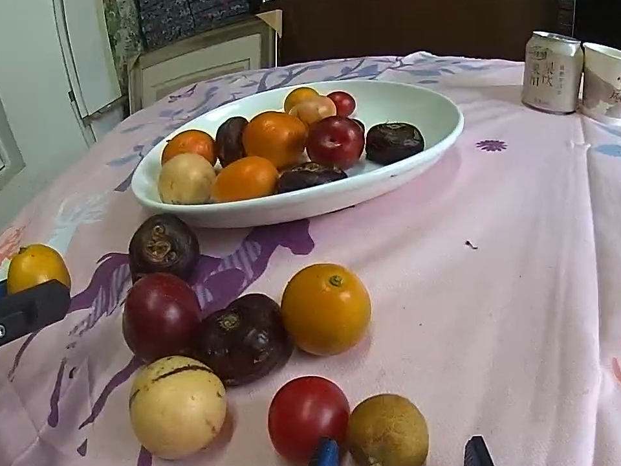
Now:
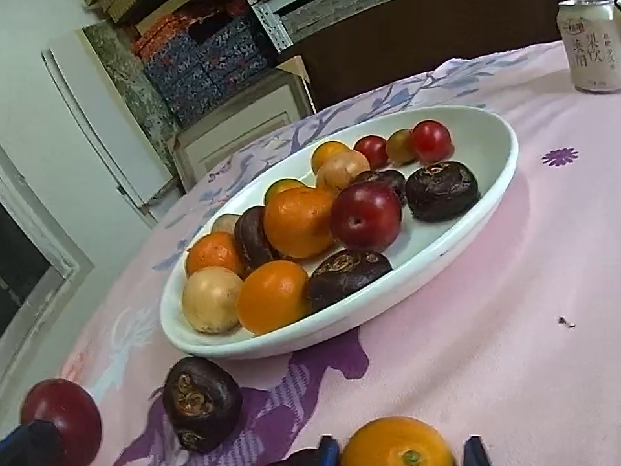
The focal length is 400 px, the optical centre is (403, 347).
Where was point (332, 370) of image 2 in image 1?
[282, 247]
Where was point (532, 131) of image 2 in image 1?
[475, 123]
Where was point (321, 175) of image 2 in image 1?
[294, 110]
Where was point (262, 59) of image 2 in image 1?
[245, 4]
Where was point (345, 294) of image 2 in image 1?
[311, 185]
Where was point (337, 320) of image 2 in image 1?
[299, 202]
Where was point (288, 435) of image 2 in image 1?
[237, 288]
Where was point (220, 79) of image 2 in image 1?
[199, 12]
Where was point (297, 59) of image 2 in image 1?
[278, 13]
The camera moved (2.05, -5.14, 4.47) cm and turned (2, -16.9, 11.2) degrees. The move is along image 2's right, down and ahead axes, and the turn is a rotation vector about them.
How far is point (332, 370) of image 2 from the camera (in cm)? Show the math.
Match in image 1: (282, 247)
Lens distortion: too large to triangulate
Depth: about 18.4 cm
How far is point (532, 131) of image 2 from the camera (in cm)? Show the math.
Match in image 1: (475, 123)
Lens distortion: too large to triangulate
Depth: about 26.3 cm
